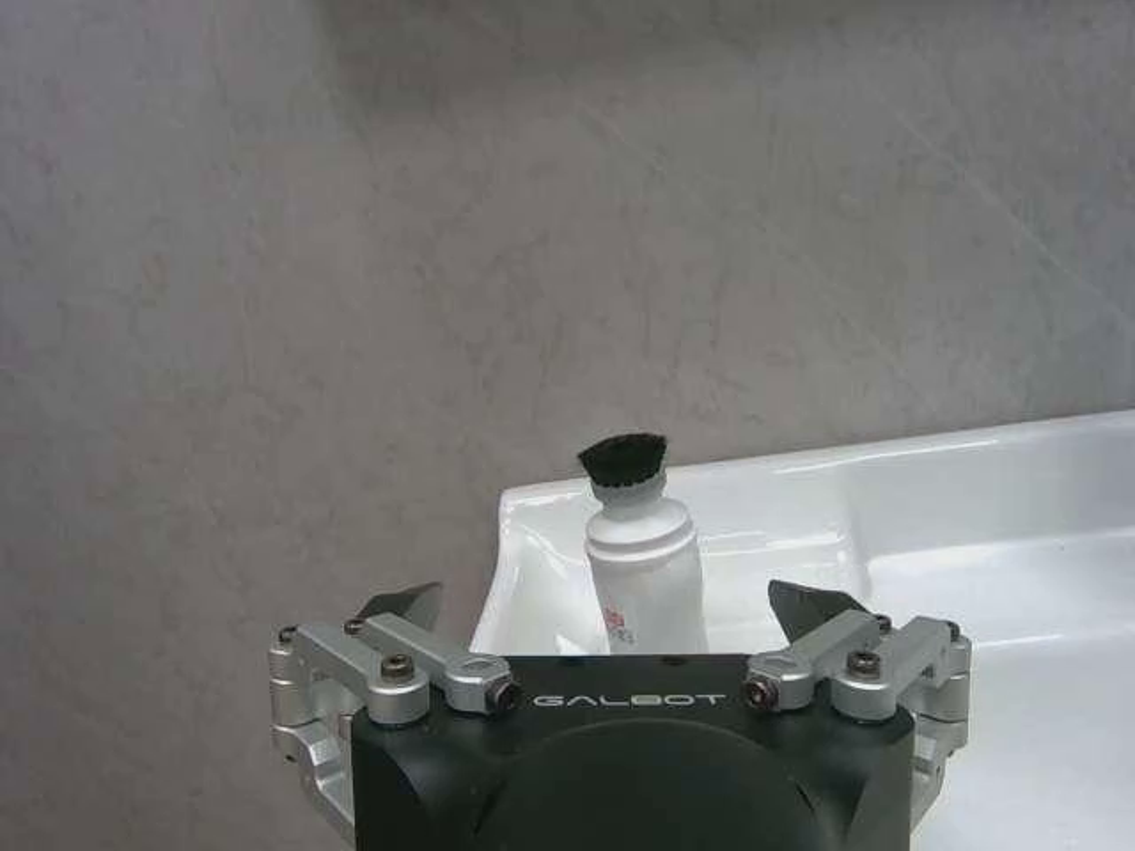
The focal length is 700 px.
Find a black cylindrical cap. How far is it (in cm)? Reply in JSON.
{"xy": [625, 460], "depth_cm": 23.5}
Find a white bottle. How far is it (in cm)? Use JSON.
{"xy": [644, 557], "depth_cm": 23.3}
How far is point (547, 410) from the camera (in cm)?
45.2
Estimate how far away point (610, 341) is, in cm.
43.8
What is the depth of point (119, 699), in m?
0.531
